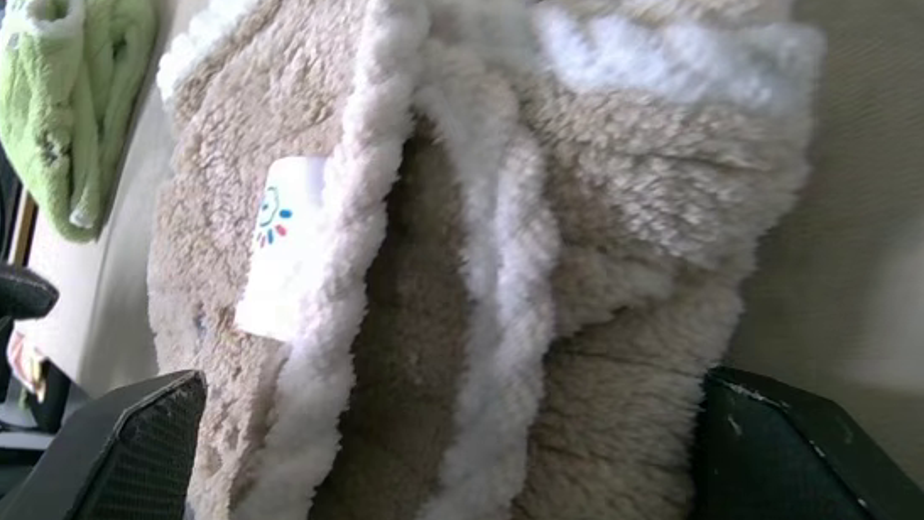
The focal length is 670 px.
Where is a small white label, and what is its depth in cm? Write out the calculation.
Pixel: (284, 232)
Endpoints: (261, 335), (302, 157)
Apparent size = √((302 - 261)² + (335 - 157)²) = 183 px
True size ≈ 2.7 cm
Distance from the camera = focal length · true size / apparent size = 670 · 2.7 / 183 = 9.9 cm
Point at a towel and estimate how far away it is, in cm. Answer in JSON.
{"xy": [76, 36], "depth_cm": 34.2}
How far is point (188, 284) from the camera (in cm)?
14.7
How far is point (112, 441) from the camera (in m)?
0.070
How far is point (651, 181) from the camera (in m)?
0.076
